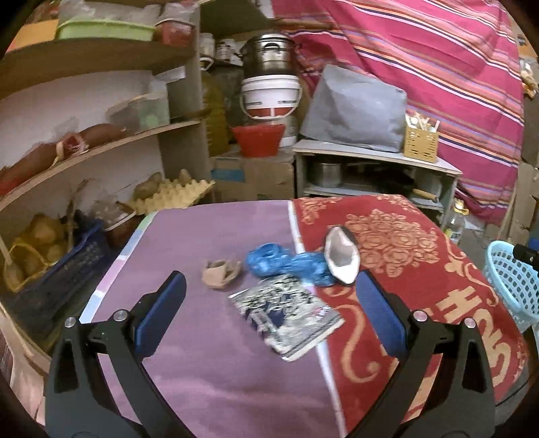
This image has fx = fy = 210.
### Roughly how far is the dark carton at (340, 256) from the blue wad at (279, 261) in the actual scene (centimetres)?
8.0cm.

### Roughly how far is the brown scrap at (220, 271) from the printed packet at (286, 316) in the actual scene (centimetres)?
10.5cm.

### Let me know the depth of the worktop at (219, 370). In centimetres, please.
17.3cm.

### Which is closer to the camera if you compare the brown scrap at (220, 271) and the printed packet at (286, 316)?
The printed packet.

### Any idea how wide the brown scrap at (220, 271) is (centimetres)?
5.4cm.

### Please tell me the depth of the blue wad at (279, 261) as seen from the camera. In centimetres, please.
27.1cm.

